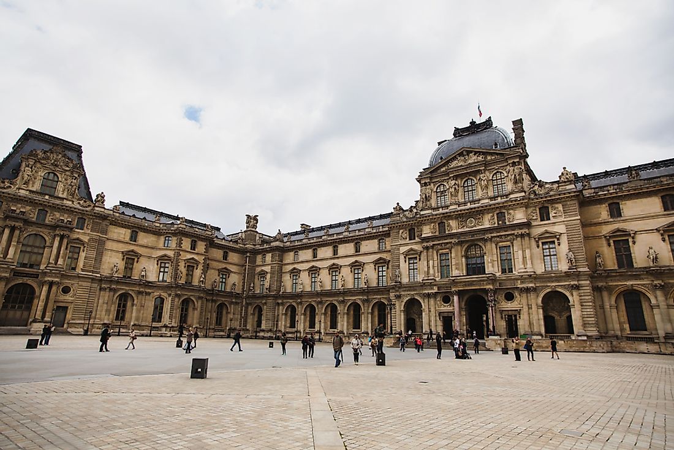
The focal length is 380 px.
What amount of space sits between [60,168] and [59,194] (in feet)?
11.4

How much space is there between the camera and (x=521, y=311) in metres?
39.5

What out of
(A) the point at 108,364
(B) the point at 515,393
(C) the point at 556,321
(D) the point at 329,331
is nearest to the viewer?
(B) the point at 515,393

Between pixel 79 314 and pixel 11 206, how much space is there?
572 inches

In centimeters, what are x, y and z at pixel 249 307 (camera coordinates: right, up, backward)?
(-1490, -1407, -6438)

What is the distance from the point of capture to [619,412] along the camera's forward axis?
9.70m

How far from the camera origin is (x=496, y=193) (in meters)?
45.1

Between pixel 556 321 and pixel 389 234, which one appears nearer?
pixel 556 321

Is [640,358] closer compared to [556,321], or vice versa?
[640,358]

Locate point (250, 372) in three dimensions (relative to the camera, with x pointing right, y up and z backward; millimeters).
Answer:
(-3811, -6478, -16578)

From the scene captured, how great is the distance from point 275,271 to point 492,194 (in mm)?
36433

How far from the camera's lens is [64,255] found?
45781mm

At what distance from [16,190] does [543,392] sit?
54940 millimetres

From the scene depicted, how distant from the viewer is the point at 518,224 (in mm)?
41500

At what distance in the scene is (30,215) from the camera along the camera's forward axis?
1751 inches

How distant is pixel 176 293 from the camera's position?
52688mm

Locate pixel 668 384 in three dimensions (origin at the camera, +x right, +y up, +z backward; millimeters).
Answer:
(13200, -6362, -15031)

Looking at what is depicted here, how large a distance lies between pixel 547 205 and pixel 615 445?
38.7 metres

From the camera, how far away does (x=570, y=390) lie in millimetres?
13266

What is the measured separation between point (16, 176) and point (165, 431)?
52.5 metres

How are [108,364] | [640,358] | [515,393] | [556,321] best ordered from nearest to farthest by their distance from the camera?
[515,393]
[108,364]
[640,358]
[556,321]

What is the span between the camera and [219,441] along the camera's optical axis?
6633mm

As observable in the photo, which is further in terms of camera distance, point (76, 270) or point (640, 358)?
point (76, 270)
